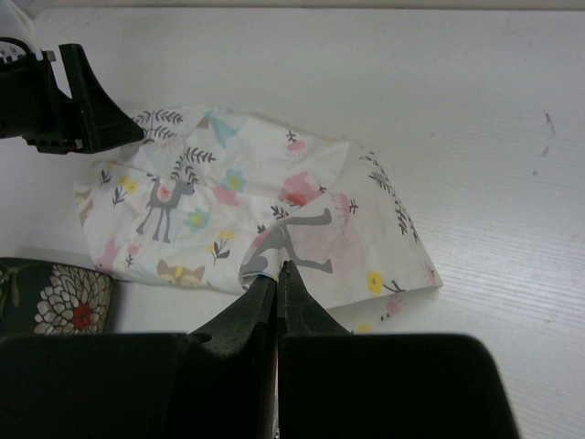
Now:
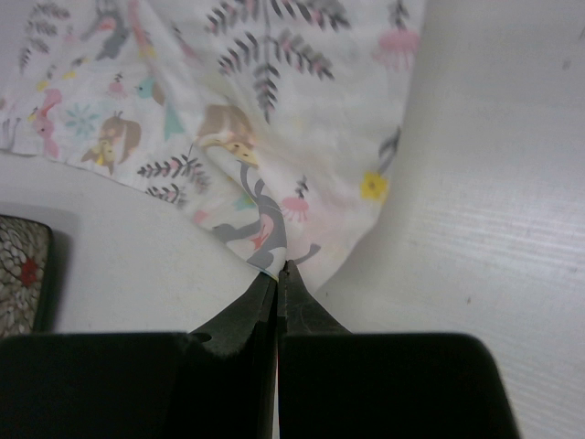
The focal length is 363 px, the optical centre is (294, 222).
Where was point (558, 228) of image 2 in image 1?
[535, 290]
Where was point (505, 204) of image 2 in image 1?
[498, 271]
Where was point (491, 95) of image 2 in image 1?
[484, 190]
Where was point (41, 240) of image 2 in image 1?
[99, 288]
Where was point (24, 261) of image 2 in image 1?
[76, 305]
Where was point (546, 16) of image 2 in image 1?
[519, 137]
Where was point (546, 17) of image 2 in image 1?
[519, 138]
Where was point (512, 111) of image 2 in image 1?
[500, 202]
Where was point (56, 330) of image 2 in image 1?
hidden
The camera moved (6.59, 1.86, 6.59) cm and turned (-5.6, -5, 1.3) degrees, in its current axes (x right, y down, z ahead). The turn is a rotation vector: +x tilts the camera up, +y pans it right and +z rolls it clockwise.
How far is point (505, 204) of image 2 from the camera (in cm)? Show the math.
In image 1: (498, 271)
Lens distortion: small
Without the rotation = (498, 271) rotated by (5.6, 5, -1.3) degrees = (541, 232)
Parallax in x = 541 - 505 = 36 px
Pixels from centre = 541 - 294 = 247 px
Depth = (focal length * move right - pixels from centre * move ahead) / parallax = (363 * 6.59 - 247 * 6.59) / 36 = (2392.17 - 1627.73) / 36 = 764.44 / 36 = 21.2 cm
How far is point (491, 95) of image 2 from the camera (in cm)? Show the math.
In image 1: (484, 190)
Lens distortion: small
Without the rotation = (484, 190) rotated by (5.6, 5, -1.3) degrees = (528, 146)
Parallax in y = 146 - 95 = 51 px
Pixels from centre = 146 - 222 = -76 px
Depth = (focal length * move down - pixels from centre * move ahead) / parallax = (363 * 1.86 - (-76) * 6.59) / 51 = (675.18 - (-500.84)) / 51 = 1176.02 / 51 = 23.1 cm
